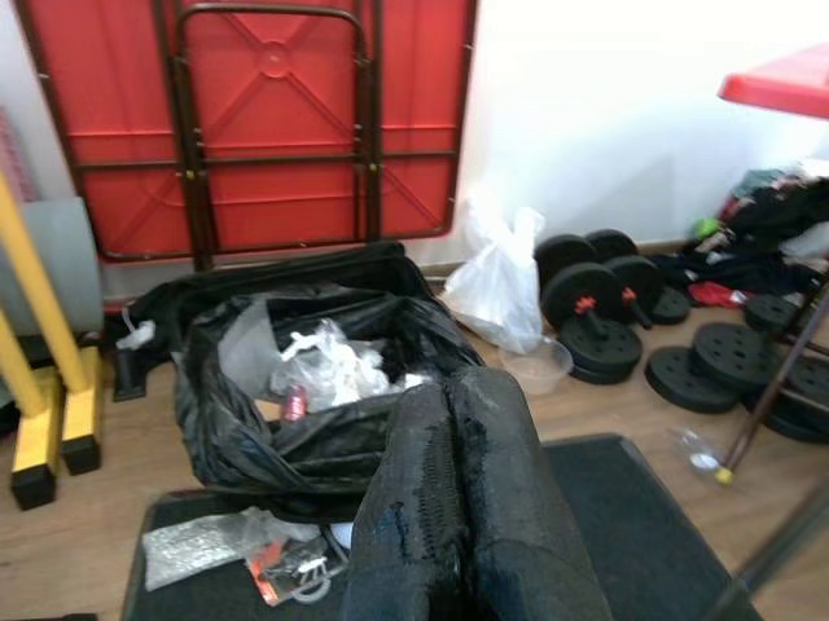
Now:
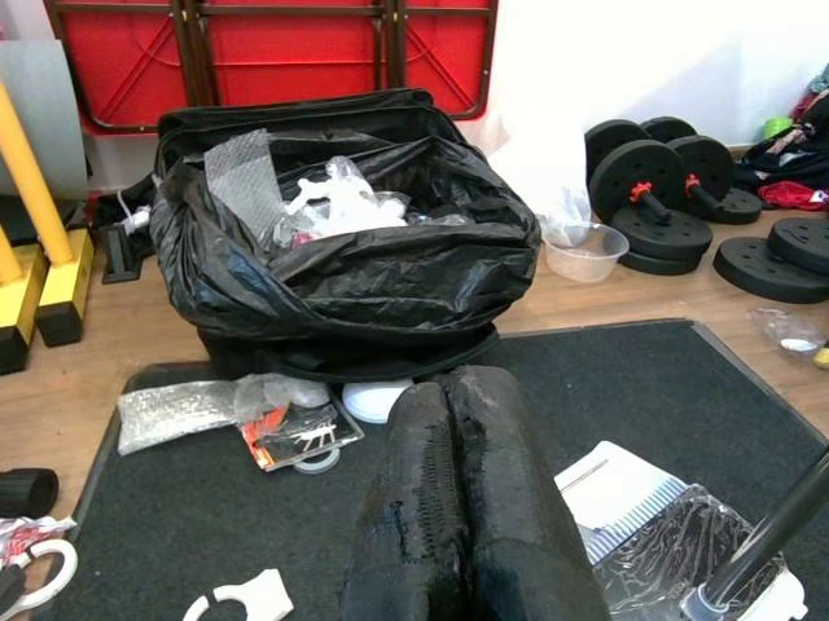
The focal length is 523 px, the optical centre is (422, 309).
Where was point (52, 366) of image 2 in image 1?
[78, 496]
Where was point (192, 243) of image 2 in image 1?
[211, 425]
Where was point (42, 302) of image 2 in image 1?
[65, 435]
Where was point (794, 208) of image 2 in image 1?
[717, 306]
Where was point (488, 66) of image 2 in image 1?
[454, 194]
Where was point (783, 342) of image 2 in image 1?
[692, 458]
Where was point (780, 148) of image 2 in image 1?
[707, 247]
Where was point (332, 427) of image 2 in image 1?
[323, 559]
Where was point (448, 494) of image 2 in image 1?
on the gripper
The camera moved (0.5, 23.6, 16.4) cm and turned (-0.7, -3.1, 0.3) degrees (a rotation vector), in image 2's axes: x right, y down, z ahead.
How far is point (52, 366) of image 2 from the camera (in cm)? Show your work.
In image 1: (78, 496)
Lens distortion: small
With the camera's turn undone = (78, 496) rotated by (0.7, 3.1, -0.3) degrees = (119, 484)
Disparity in y = 484 − 366 = 118 px
Pixels from centre = 484 − 309 = 175 px
Depth = (focal length × move down − pixels from centre × move ahead) ÷ disparity = (523 × 23.6 − 175 × 16.4) ÷ 118 = (12342.8 − 2870) ÷ 118 = 9472.8 ÷ 118 = 80.3 cm
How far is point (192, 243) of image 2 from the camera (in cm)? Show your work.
In image 1: (211, 425)
Lens distortion: small
With the camera's turn undone = (211, 425) rotated by (0.7, 3.1, -0.3) degrees = (244, 417)
Disparity in y = 417 − 243 = 174 px
Pixels from centre = 417 − 309 = 108 px
Depth = (focal length × move down − pixels from centre × move ahead) ÷ disparity = (523 × 23.6 − 108 × 16.4) ÷ 174 = (12342.8 − 1771.2) ÷ 174 = 10571.6 ÷ 174 = 60.8 cm
